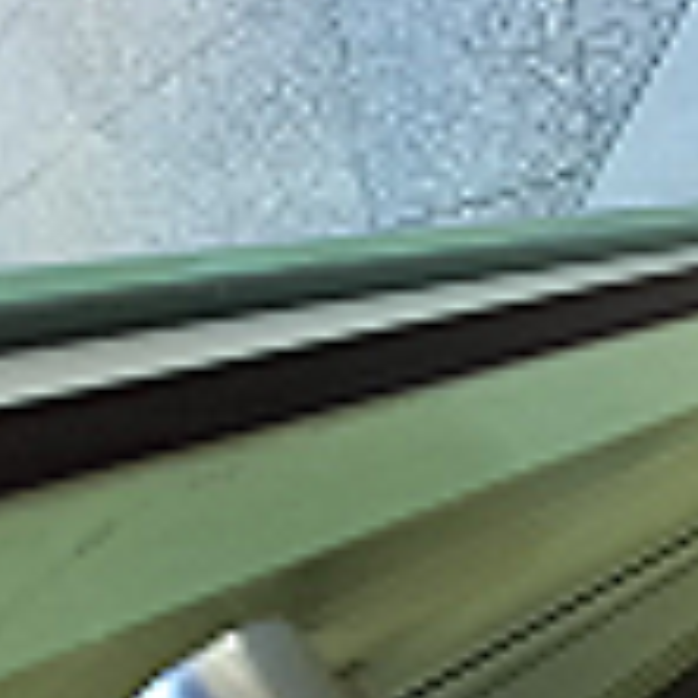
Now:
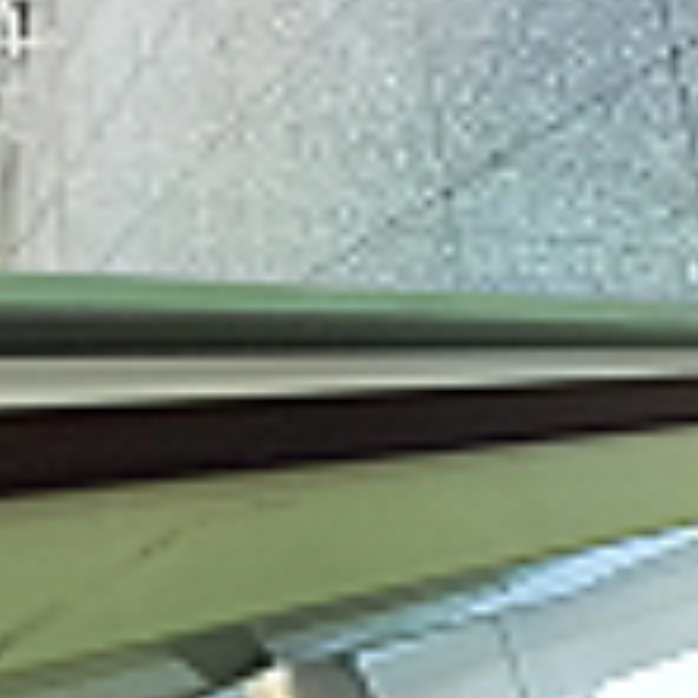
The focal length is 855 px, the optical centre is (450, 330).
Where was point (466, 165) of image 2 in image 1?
out of view
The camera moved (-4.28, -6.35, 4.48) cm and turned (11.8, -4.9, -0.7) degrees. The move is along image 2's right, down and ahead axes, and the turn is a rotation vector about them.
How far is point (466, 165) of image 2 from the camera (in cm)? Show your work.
Match in image 1: out of view, so can't triangulate
Depth: about 158.5 cm
